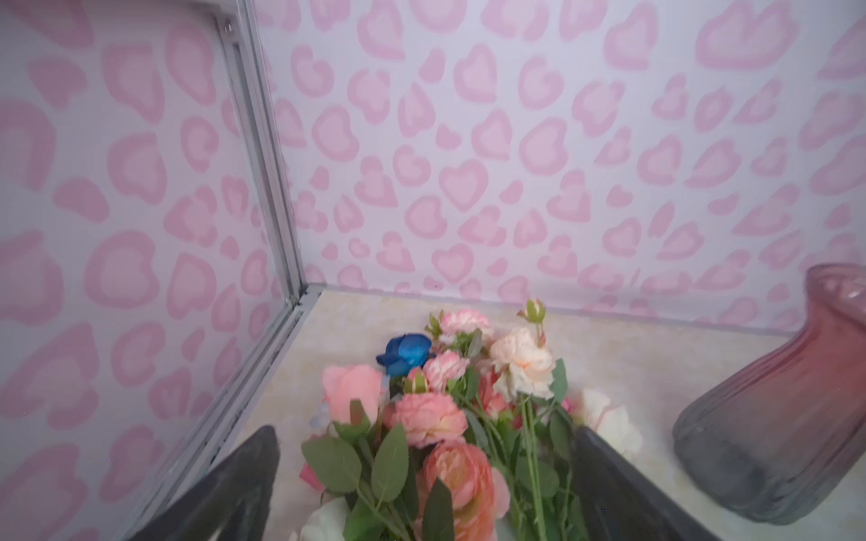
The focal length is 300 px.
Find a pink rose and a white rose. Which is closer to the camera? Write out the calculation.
Pink rose: at (431, 418), depth ≈ 26.1 cm
White rose: at (524, 363), depth ≈ 31.6 cm
Compare the depths: 26.1 < 31.6
Closer: pink rose
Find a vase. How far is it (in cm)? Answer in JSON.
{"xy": [771, 436], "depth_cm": 25.6}
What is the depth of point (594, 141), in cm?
41.6
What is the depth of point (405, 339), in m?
0.375
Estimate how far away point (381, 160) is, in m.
0.459
